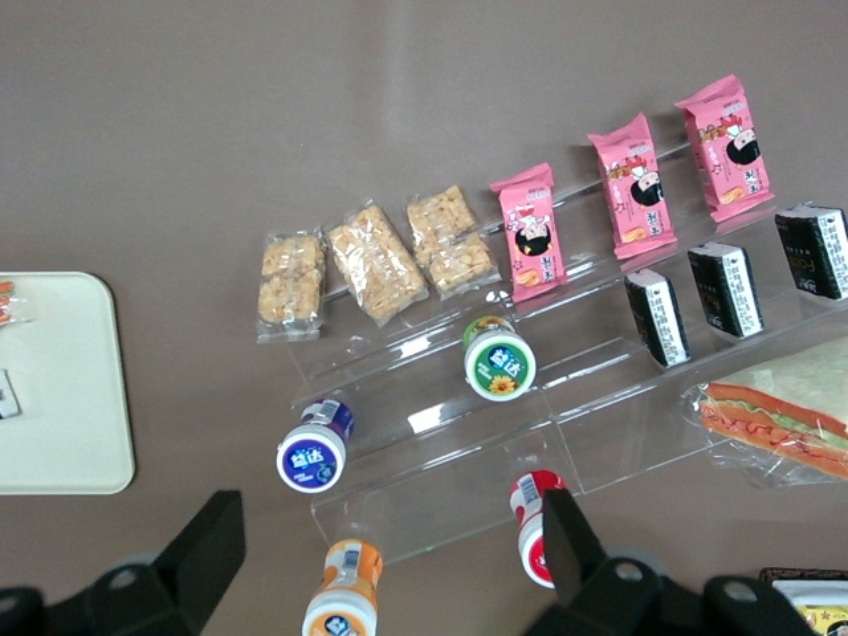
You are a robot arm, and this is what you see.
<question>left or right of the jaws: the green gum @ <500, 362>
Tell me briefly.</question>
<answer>Should be right.</answer>
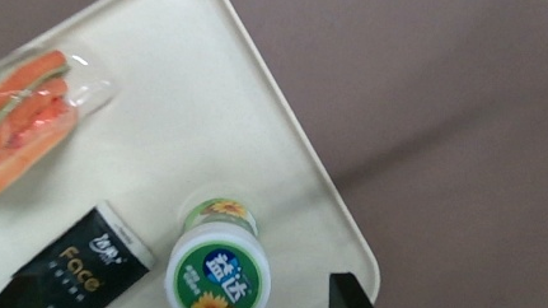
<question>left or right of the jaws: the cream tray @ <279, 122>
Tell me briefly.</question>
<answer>Should be right.</answer>
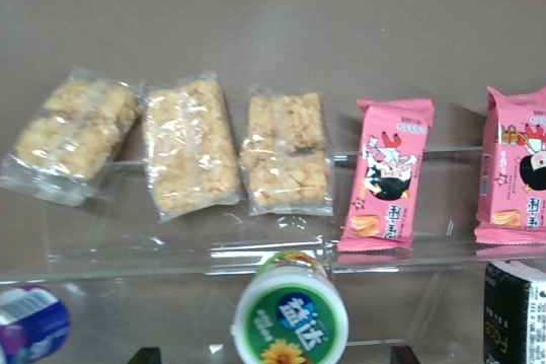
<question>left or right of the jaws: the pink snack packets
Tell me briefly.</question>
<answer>Should be right.</answer>
